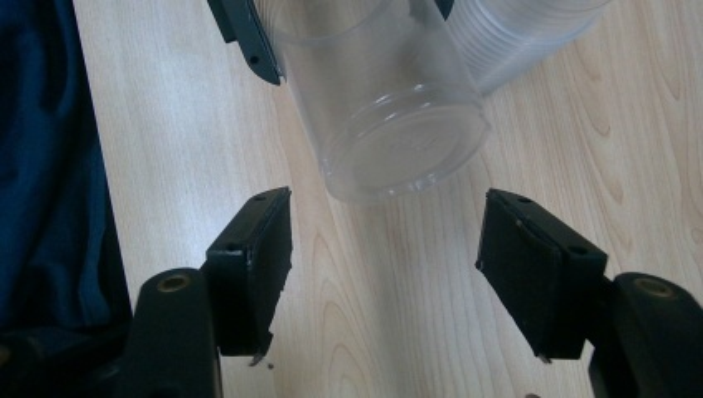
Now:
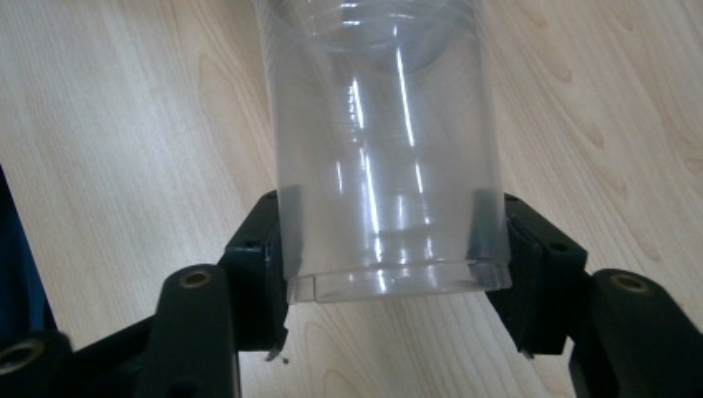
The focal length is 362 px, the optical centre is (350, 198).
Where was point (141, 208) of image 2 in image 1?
[206, 175]
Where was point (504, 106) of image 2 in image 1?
[542, 147]
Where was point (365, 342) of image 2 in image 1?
[374, 328]
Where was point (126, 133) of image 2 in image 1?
[204, 106]
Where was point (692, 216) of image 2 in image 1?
[686, 280]
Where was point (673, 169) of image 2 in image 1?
[681, 235]
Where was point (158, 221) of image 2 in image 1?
[219, 189]
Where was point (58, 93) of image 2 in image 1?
[151, 58]
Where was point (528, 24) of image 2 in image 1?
[583, 73]
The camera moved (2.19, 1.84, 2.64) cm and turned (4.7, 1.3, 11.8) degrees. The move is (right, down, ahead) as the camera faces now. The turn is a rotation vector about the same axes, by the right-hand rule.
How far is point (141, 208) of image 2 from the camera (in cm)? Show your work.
Same point in image 1: (206, 175)
Lens distortion: small
With the camera's turn undone = (206, 175) rotated by (-4.7, -1.3, -11.8) degrees = (198, 236)
Shift in x = 198 − 141 = 57 px
Pixels from centre = 198 − 350 = -152 px
Depth = (focal length × move right − pixels from centre × move ahead) ÷ shift = (362 × 2.19 − (-152) × 2.64) ÷ 57 = (792.78 − (-401.28)) ÷ 57 = 1194.06 ÷ 57 = 20.9 cm
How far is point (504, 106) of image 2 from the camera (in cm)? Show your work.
Same point in image 1: (542, 147)
Lens distortion: small
With the camera's turn undone = (542, 147) rotated by (-4.7, -1.3, -11.8) degrees = (518, 141)
Shift in y = 141 − 106 = 35 px
Pixels from centre = 141 − 198 = -57 px
Depth = (focal length × move down − pixels from centre × move ahead) ÷ shift = (362 × 1.84 − (-57) × 2.64) ÷ 35 = (666.08 − (-150.48)) ÷ 35 = 816.56 ÷ 35 = 23.3 cm
